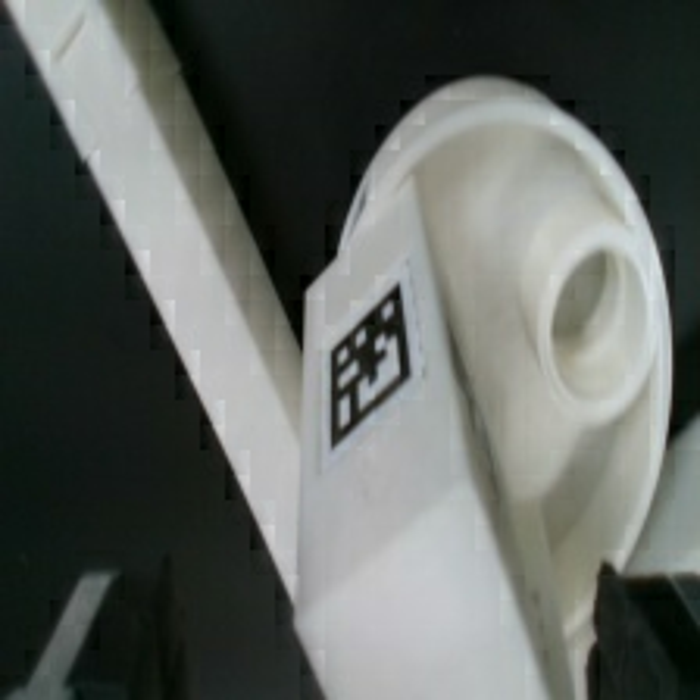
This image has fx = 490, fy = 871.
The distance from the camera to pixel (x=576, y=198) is 14.7 cm.
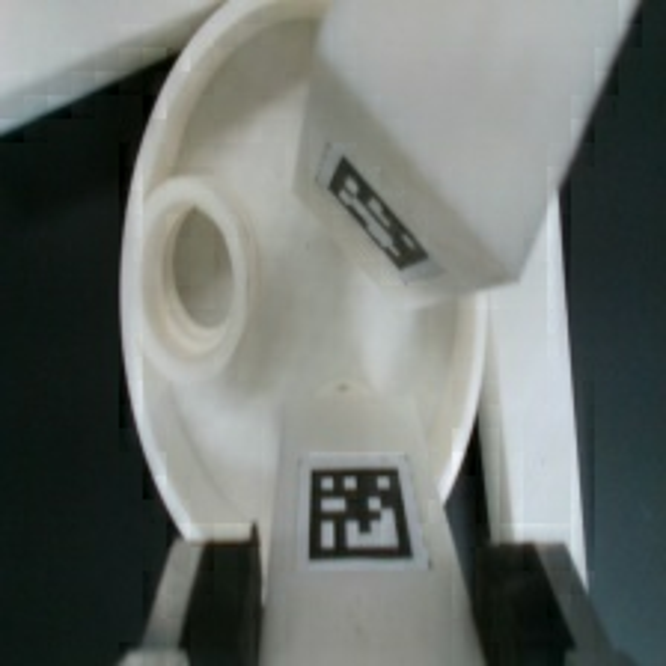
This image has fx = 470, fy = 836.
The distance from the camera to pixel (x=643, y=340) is 16.3 cm.
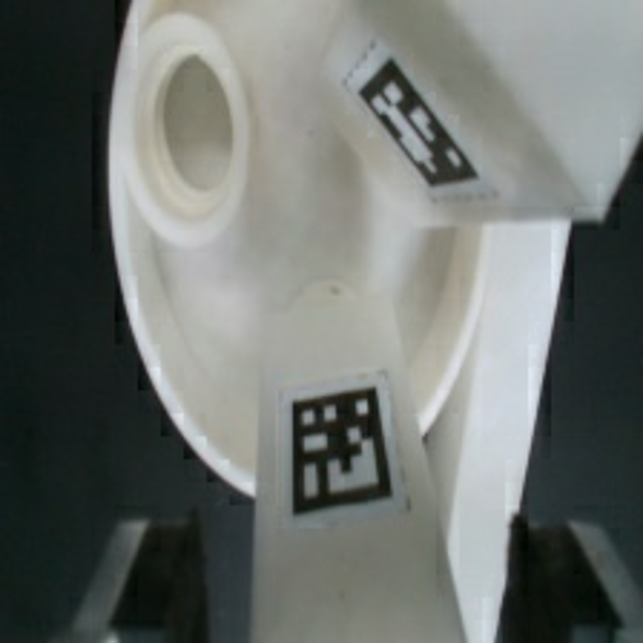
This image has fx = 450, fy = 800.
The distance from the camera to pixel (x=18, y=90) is 13.8 cm.
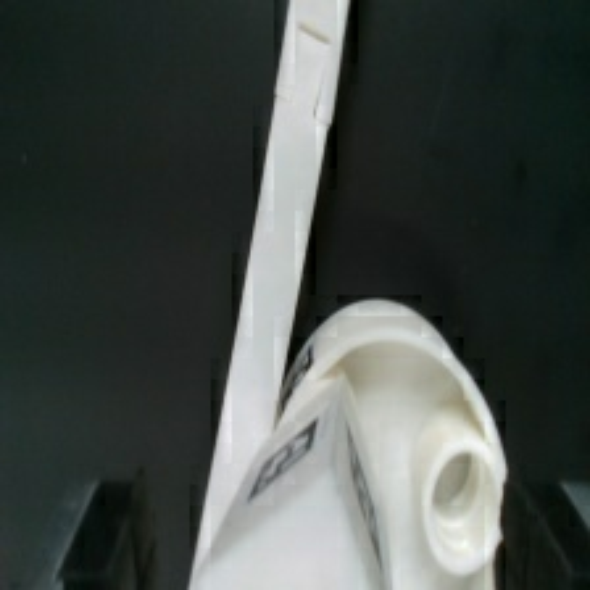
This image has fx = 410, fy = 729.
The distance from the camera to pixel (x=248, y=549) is 9.4 cm.
